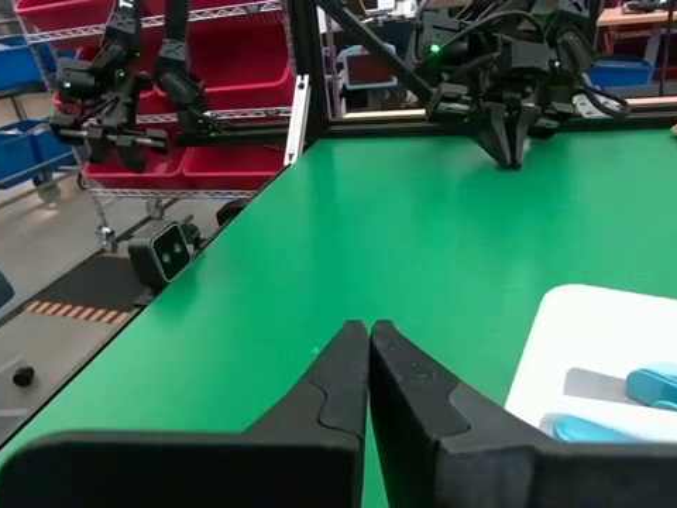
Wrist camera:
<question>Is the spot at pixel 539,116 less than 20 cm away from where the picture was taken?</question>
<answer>No.</answer>
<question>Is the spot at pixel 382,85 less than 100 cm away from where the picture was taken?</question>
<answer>No.</answer>
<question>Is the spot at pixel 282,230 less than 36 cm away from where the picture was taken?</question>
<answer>No.</answer>
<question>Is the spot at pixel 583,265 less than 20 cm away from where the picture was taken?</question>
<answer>No.</answer>
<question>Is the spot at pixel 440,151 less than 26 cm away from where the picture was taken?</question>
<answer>No.</answer>
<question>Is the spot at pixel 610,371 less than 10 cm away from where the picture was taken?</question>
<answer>No.</answer>
